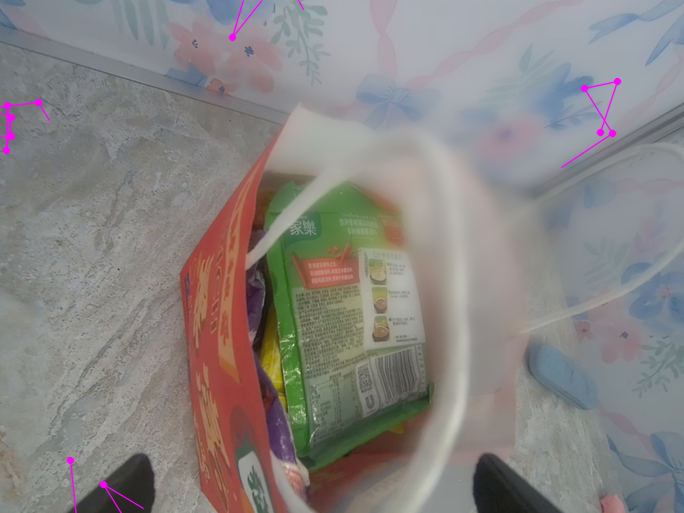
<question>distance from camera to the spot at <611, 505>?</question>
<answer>~22.9 inches.</answer>
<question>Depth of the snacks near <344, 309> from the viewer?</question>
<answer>~7.8 inches.</answer>
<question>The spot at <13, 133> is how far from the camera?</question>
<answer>~12.8 inches.</answer>
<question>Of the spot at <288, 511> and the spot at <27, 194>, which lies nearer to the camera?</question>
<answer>The spot at <288, 511>.</answer>
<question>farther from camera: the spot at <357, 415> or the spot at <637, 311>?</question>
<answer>The spot at <637, 311>.</answer>
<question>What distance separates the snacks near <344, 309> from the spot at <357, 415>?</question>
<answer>~2.3 inches.</answer>
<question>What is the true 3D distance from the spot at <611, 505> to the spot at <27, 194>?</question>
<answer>~36.8 inches.</answer>
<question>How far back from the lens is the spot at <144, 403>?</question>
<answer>~11.9 inches.</answer>
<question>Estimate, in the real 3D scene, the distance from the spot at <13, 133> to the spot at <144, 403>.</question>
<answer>~11.5 inches.</answer>
